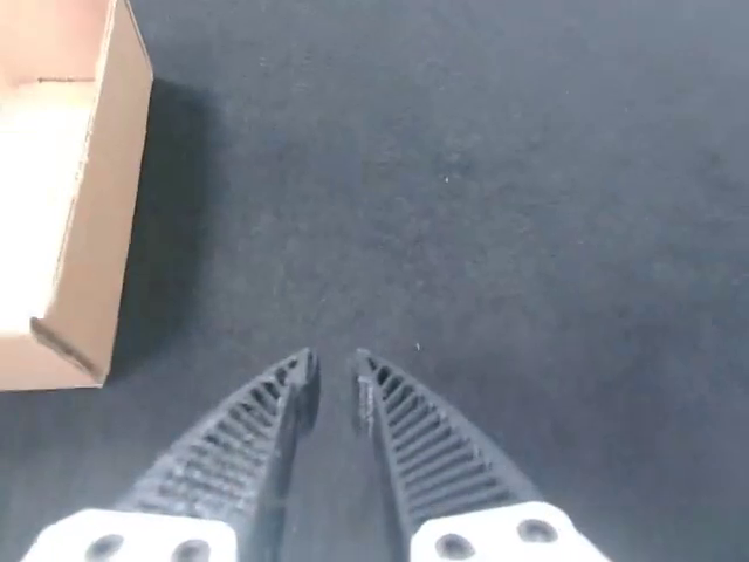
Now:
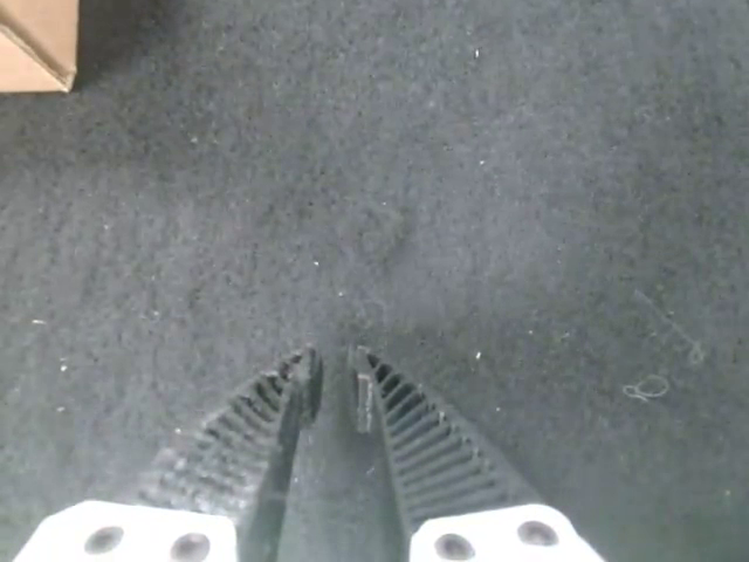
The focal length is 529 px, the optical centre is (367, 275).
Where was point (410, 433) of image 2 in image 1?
moved
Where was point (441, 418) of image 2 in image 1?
moved
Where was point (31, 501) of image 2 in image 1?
out of view
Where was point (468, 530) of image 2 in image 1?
on the gripper
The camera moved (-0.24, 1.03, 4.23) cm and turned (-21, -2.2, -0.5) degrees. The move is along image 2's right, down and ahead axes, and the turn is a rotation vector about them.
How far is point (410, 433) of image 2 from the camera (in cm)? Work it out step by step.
Same point in image 1: it moved, so can't triangulate
Estimated depth ≈ 9.9 cm
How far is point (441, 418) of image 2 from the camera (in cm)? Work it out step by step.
Same point in image 1: it moved, so can't triangulate
Estimated depth ≈ 10.2 cm
